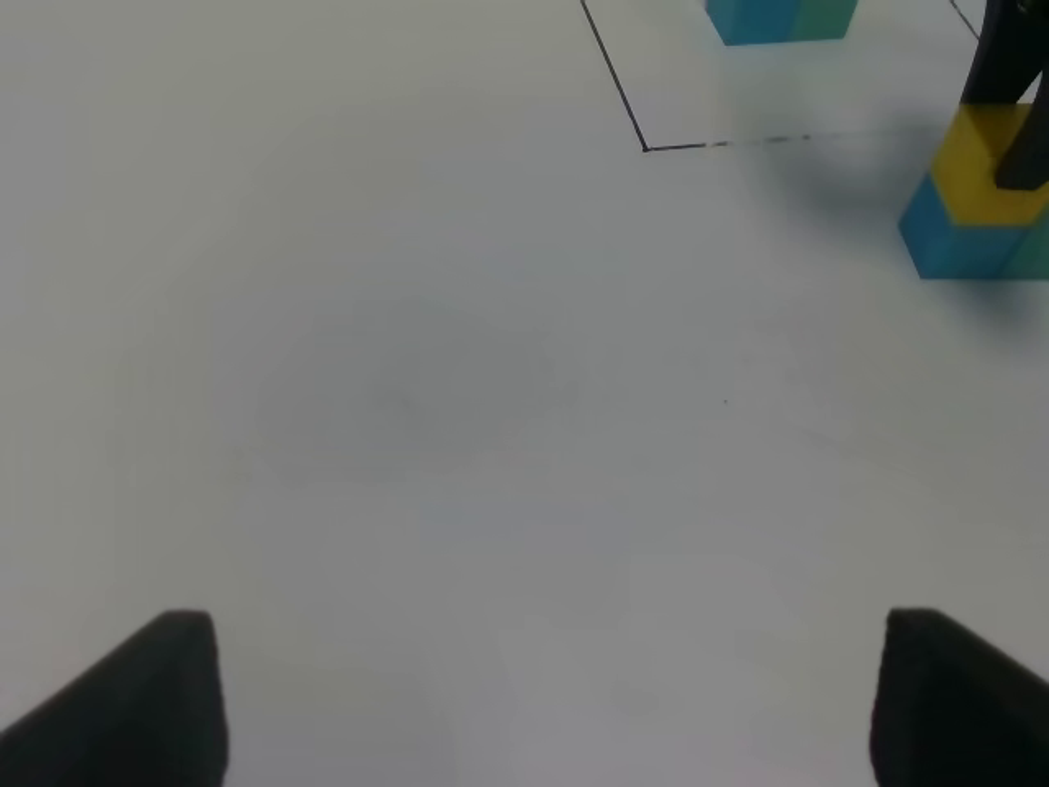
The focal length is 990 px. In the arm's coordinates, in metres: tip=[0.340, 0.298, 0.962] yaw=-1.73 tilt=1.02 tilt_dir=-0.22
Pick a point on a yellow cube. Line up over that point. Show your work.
Yellow cube: at (980, 131)
Where the gripper would land: below the picture
Error right in the picture ≈ 0.219 m
Error up in the picture ≈ 0.314 m
Picture right, in the arm's axes = (cos(yaw), sin(yaw)) = (cos(-1.73), sin(-1.73)) = (-0.159, -0.987)
Picture up, in the arm's axes = (-sin(yaw), cos(yaw)) = (0.987, -0.159)
Move = error right × picture right + error up × picture up = 0.219 × (-0.159, -0.987) + 0.314 × (0.987, -0.159) = (0.275, -0.266) m
Goal = tip + move = (0.340, 0.298) + (0.275, -0.266) = (0.615, 0.032) m
Length of the move = √(0.275² + (-0.266)²) = 0.383 m
Already lined up (within 0.02 m)? 0.383 ≥ 0.02, so no
